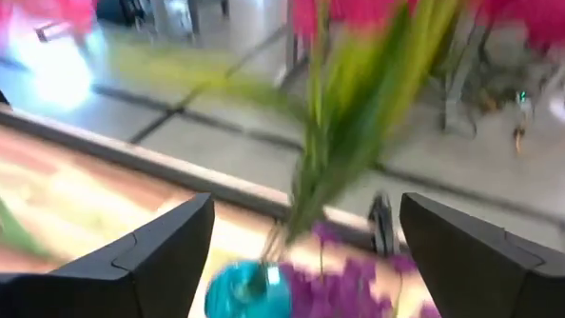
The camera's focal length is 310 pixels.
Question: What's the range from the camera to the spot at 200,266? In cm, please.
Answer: 9.2

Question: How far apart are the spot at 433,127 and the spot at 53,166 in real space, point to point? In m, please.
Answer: 2.054

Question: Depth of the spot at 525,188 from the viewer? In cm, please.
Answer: 159.3

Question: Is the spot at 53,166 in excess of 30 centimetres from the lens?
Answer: Yes.

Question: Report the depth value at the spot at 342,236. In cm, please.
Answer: 34.3

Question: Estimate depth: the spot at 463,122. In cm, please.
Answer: 204.1

